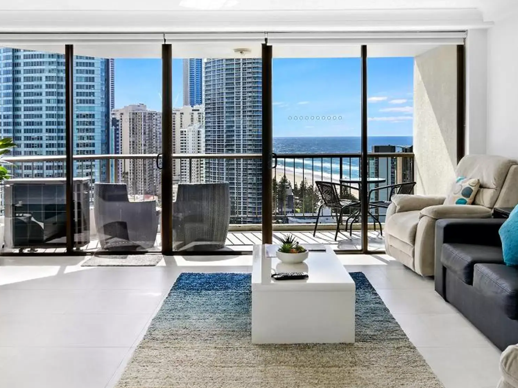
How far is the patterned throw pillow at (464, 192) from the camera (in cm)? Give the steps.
Edges: (444, 203), (478, 179)
Real span ≈ 35.2 cm
Apparent span = √((478 - 444)² + (203 - 179)²) = 42 px
Focal length ≈ 570 px
Depth = focal length · real span / apparent span = 570 · 35.2 / 42 = 477.7 cm
